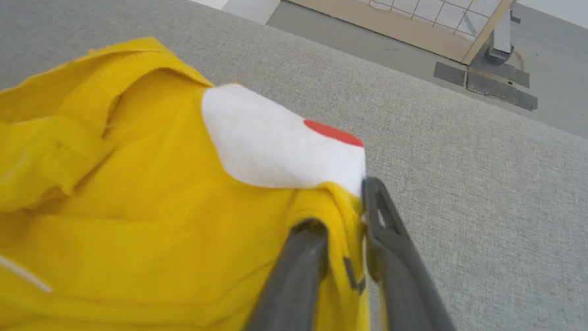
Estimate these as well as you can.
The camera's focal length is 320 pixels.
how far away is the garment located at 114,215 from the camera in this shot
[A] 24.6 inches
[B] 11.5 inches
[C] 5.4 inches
[C] 5.4 inches
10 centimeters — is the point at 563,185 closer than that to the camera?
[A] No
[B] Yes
[A] No
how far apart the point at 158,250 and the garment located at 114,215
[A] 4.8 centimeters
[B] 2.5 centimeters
[B] 2.5 centimeters
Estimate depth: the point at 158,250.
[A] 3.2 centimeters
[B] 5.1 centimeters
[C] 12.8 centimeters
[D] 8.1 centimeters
[C] 12.8 centimeters
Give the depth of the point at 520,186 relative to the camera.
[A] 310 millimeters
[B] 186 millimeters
[B] 186 millimeters
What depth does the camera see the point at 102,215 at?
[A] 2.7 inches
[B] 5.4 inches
[B] 5.4 inches
